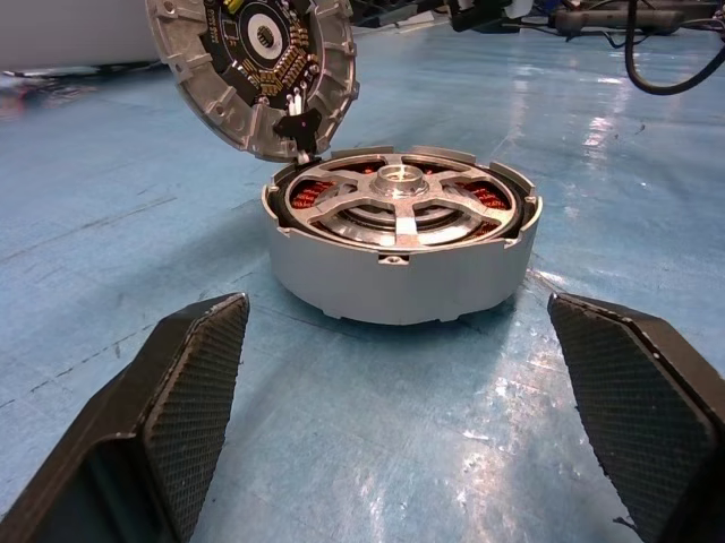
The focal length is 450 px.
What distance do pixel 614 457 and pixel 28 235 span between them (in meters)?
0.234

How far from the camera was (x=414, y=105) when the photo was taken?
0.386m

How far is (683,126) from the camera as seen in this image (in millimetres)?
322

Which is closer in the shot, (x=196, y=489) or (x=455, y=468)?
(x=196, y=489)

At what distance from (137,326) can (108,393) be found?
0.294ft

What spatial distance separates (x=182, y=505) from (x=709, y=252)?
206 millimetres

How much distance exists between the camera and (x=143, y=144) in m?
0.307

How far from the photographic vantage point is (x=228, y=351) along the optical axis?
9.2cm

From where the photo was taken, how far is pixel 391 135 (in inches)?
12.37

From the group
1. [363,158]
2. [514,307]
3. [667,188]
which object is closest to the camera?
[514,307]

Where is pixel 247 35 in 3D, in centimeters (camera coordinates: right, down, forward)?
(-4.0, -8.5, 15.5)

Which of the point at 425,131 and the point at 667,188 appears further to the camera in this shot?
the point at 425,131

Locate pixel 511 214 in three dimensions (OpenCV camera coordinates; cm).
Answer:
(4.7, -2.0, 14.1)

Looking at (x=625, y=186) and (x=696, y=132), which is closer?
(x=625, y=186)

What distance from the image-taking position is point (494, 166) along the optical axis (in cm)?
16.7

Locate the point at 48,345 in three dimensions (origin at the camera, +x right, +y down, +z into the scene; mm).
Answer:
(-98, 21, 138)

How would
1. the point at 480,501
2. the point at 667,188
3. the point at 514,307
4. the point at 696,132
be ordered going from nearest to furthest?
1. the point at 480,501
2. the point at 514,307
3. the point at 667,188
4. the point at 696,132

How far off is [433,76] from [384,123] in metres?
0.207

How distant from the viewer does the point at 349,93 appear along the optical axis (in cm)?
18.3

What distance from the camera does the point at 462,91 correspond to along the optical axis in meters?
0.430

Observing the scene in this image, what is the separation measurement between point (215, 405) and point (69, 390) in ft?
0.218

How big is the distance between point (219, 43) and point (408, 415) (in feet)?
0.435

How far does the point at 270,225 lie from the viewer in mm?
137
